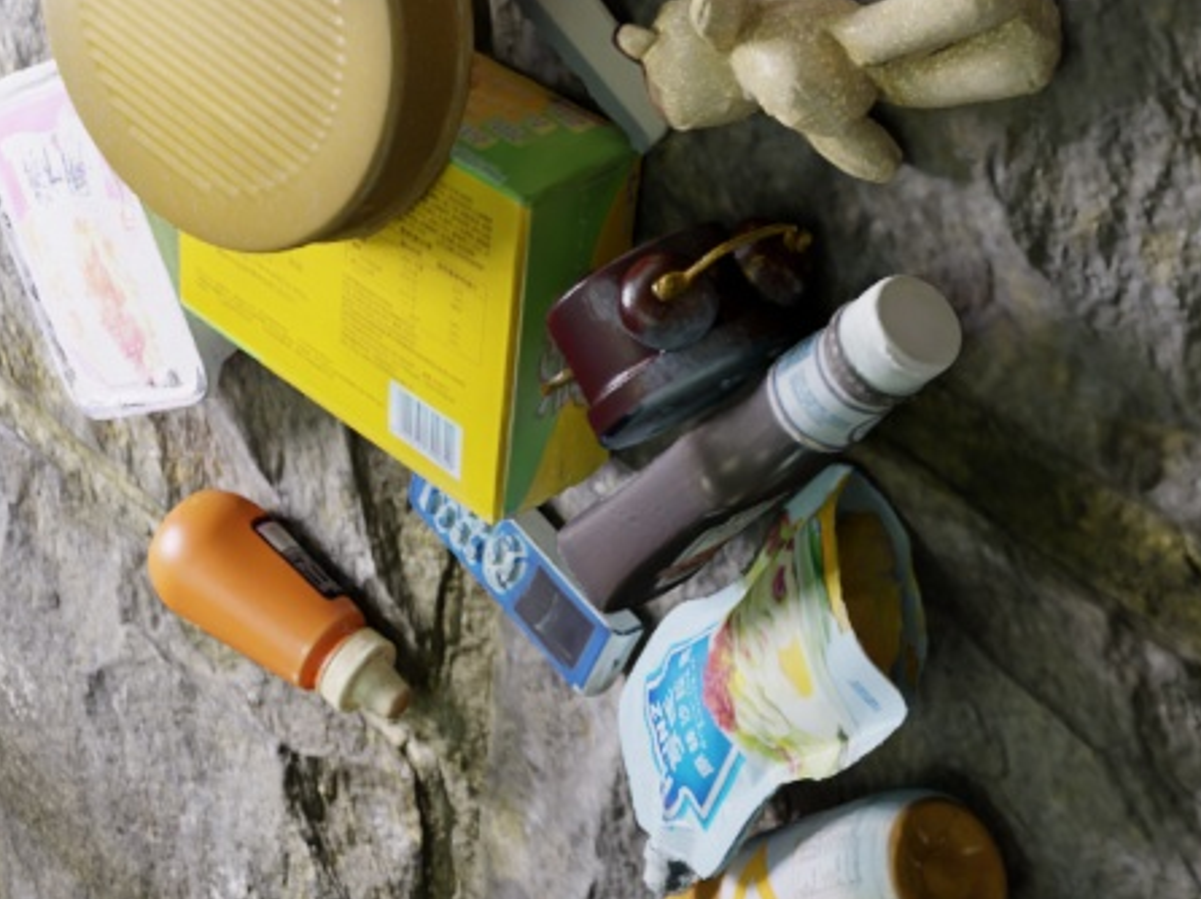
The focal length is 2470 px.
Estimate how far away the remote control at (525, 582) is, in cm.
106.0
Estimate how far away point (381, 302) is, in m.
0.98
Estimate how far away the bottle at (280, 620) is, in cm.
119.8
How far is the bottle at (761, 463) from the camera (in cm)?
87.8
